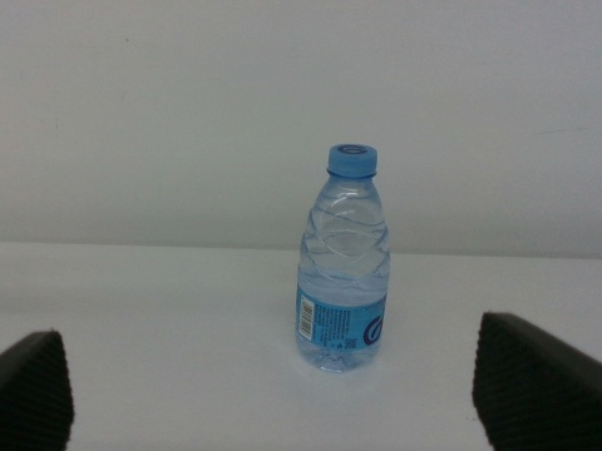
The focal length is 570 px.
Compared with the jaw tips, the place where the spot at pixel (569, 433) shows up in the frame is lower.
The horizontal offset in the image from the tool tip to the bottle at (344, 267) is 2.1 inches right.
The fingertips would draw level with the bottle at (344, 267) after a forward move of 9.4 inches.
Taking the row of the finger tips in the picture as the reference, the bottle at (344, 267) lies above it.
